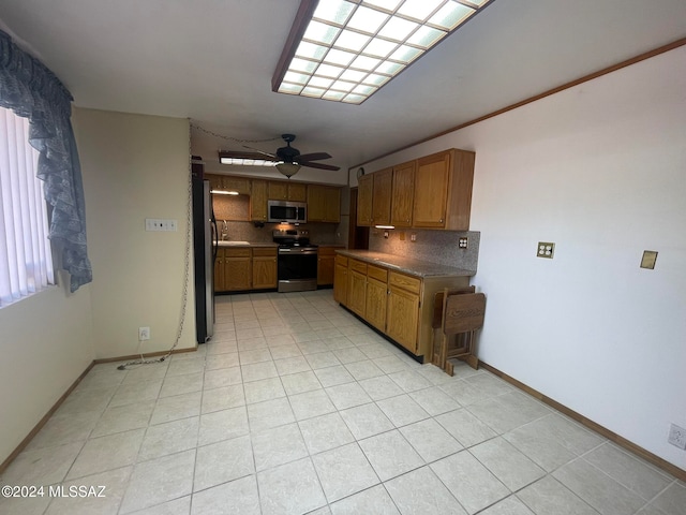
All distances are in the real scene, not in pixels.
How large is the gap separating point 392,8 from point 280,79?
895 millimetres

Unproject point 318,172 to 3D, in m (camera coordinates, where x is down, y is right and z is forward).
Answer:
(-1.60, -0.45, 5.21)

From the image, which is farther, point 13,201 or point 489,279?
point 489,279

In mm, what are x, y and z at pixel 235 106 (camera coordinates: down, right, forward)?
(-1348, -964, 2486)

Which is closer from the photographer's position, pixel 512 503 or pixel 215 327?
pixel 512 503

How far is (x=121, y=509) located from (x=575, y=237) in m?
3.06

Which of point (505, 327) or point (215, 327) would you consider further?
point (215, 327)

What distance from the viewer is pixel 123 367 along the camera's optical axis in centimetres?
254

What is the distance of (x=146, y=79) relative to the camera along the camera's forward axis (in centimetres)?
198

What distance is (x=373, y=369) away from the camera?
2615mm

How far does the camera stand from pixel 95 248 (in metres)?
2.50

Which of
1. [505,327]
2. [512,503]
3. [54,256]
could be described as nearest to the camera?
[512,503]

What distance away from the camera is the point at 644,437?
5.51 feet

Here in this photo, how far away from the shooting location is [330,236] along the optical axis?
6.14 meters

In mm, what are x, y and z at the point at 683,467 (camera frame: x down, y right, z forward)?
(1167, 1896, 1548)

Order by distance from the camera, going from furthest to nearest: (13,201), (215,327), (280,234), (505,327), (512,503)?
(280,234)
(215,327)
(505,327)
(13,201)
(512,503)

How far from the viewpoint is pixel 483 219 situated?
2.66 m

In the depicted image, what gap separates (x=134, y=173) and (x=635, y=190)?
3784 mm

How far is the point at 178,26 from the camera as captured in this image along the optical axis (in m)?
1.45

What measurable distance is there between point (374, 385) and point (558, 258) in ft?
5.74

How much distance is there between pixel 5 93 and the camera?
54.1 inches

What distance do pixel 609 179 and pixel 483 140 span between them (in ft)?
3.62

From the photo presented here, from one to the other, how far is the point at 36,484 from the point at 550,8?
3390mm
